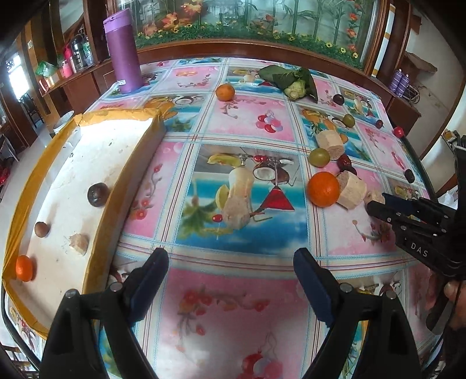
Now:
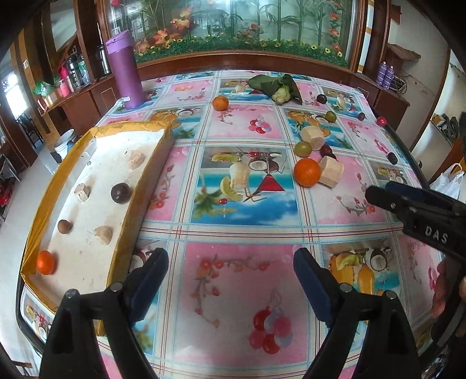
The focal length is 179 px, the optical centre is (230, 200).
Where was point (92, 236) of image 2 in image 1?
[68, 244]
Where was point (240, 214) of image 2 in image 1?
[236, 237]
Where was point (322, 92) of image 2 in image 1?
[339, 92]
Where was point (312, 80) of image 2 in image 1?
[329, 78]
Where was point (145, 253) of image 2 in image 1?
[121, 274]
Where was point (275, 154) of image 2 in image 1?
[285, 160]
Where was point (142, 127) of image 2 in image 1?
[130, 116]
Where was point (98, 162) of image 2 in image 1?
[80, 154]
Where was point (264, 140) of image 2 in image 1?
[273, 142]
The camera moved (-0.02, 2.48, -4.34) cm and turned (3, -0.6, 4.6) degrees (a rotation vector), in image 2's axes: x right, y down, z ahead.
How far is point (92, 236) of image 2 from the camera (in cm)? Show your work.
Match in image 1: (68, 244)
Lens distortion: too large to triangulate
Depth by eye ≈ 17.8 cm
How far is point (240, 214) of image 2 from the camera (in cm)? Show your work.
Match in image 1: (236, 237)
Lens distortion: small
With the camera's turn undone = (236, 237) rotated by (-3, 0.6, -4.6) degrees = (241, 246)
Shift in y = 246 − 214 = 32 px
Pixels from centre = 246 − 200 = 46 px
Depth = (focal length × move down − pixels from centre × move ahead) / shift = (179 × 2.48 − 46 × (-4.34)) / 32 = (443.92 − (-199.64)) / 32 = 643.56 / 32 = 20.1 cm
